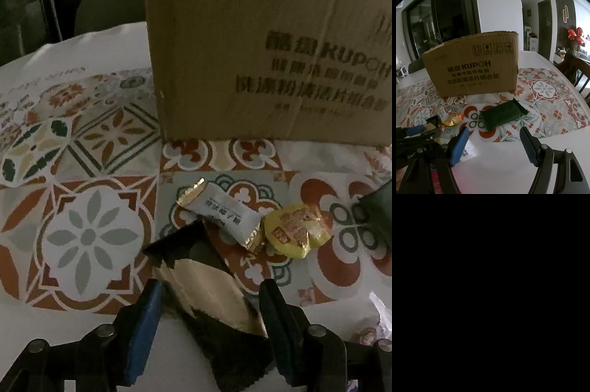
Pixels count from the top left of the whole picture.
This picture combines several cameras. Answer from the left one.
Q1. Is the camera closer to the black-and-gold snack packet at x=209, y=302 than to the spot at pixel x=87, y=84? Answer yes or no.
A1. Yes.

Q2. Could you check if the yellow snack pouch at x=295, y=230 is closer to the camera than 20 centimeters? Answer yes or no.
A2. Yes.

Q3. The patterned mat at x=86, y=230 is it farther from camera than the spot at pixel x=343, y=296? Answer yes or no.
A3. Yes.

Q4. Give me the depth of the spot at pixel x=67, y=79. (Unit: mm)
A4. Approx. 290 millimeters.

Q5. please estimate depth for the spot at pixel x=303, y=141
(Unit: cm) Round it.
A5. Approx. 19 centimeters.

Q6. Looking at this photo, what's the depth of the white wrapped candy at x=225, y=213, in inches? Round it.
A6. Approx. 6 inches.

